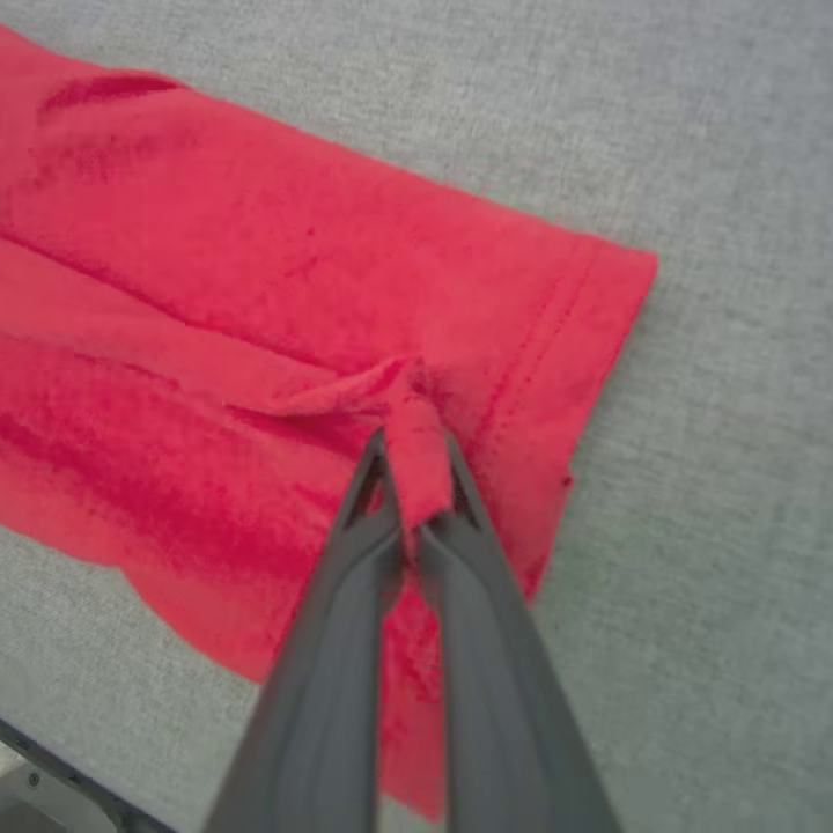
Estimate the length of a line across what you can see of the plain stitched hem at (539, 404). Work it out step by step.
True span ~ 2.0 cm
Opposite edges: (502, 390), (586, 422)
Apparent span = sqrt((586 - 502)**2 + (422 - 390)**2) = 90 px
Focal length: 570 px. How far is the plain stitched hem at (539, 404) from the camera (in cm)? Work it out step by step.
Distance from the camera = focal length * true span / apparent span = 570 * 2.0 / 90 = 12.7 cm
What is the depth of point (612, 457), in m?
0.127
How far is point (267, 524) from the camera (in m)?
0.133
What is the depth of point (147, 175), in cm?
14.8
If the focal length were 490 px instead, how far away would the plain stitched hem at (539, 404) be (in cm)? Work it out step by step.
Distance from the camera = focal length * true span / apparent span = 490 * 2.0 / 90 = 10.9 cm
